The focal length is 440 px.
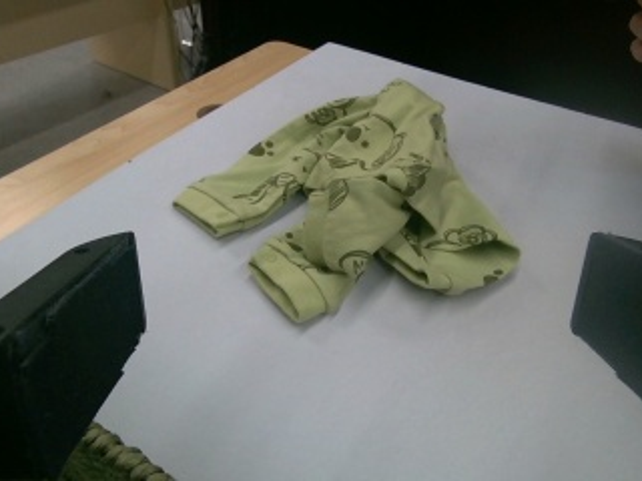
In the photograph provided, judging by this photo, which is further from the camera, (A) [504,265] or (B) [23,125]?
(B) [23,125]

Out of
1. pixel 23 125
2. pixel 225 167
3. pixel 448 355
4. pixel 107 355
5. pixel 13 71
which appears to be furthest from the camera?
pixel 13 71

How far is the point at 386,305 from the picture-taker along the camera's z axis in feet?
1.030

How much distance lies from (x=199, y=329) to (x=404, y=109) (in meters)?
0.248

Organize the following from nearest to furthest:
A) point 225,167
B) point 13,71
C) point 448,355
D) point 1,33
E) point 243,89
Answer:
point 448,355
point 225,167
point 243,89
point 1,33
point 13,71

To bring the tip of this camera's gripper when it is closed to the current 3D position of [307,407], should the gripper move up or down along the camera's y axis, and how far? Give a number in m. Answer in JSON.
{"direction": "down", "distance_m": 0.096}

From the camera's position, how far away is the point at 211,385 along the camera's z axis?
25.7cm

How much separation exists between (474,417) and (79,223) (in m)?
0.322

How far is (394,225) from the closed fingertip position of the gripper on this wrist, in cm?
20.3

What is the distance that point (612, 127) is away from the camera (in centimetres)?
53.4

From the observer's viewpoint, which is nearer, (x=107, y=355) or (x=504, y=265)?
(x=107, y=355)

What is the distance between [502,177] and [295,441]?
0.331m

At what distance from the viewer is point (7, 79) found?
1.907m

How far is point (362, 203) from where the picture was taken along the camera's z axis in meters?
0.299

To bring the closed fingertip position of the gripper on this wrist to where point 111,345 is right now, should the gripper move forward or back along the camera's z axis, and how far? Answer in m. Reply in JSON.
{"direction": "back", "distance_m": 0.036}

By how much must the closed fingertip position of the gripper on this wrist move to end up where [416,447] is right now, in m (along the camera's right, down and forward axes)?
(0.046, 0.113, 0.131)

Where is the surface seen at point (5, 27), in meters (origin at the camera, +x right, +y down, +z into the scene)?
(-0.978, -0.662, 1.314)

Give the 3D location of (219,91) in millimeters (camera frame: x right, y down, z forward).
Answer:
(-134, -197, 570)

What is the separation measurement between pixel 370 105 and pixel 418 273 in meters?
0.198

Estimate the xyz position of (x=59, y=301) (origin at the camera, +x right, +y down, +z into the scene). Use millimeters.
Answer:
(-39, 9, 63)

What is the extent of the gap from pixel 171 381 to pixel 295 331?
83 millimetres

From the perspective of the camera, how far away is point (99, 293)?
0.072 metres

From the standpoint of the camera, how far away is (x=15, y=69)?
197.1 cm

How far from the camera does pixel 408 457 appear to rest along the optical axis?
0.238 m

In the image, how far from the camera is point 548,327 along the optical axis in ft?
1.020

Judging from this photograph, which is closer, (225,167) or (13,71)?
(225,167)

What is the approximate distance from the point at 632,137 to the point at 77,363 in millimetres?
623
